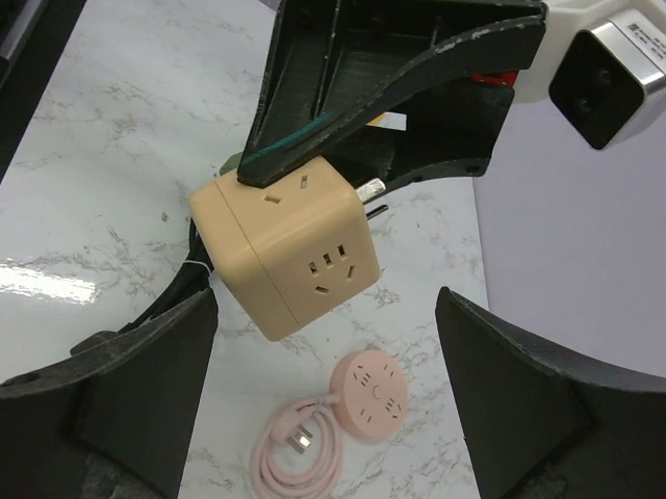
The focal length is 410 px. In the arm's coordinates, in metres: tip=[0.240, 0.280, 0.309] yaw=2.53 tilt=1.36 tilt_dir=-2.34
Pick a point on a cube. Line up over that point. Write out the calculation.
Cube: pixel (286, 250)
Spot straight below the gripper: (296, 319)
Gap right in the picture ≈ -0.020 m
Gap up in the picture ≈ 0.016 m
Picture right, in the arm's axes = (cos(yaw), sin(yaw)) = (cos(2.53), sin(2.53)) = (-0.819, 0.574)
Picture up, in the arm's axes = (-sin(yaw), cos(yaw)) = (-0.574, -0.819)
Move = gap right × picture right + gap up × picture up = -0.020 × (-0.819, 0.574) + 0.016 × (-0.574, -0.819) = (0.007, -0.025) m
New position = tip + move = (0.240, 0.280) + (0.007, -0.025) = (0.247, 0.255) m
Length of the move = √(0.007² + (-0.025)²) = 0.026 m
Already lined up (within 0.02 m)? 0.026 ≥ 0.02, so no
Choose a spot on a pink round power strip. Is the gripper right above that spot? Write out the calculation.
Pink round power strip: pixel (369, 393)
Spot straight below the gripper: (296, 319)
Gap right in the picture ≈ 0.255 m
Gap up in the picture ≈ 0.008 m (as if seen from straight overhead; perspective puts the point's pixel below the landing spot)
Picture right, in the arm's axes = (cos(yaw), sin(yaw)) = (cos(2.53), sin(2.53)) = (-0.819, 0.574)
Picture up, in the arm's axes = (-sin(yaw), cos(yaw)) = (-0.574, -0.819)
Move = gap right × picture right + gap up × picture up = 0.255 × (-0.819, 0.574) + 0.008 × (-0.574, -0.819) = (-0.213, 0.140) m
New position = tip + move = (0.240, 0.280) + (-0.213, 0.140) = (0.027, 0.420) m
Length of the move = √((-0.213)² + 0.140²) = 0.255 m
Lined up (within 0.02 m)? 0.255 ≥ 0.02, so no
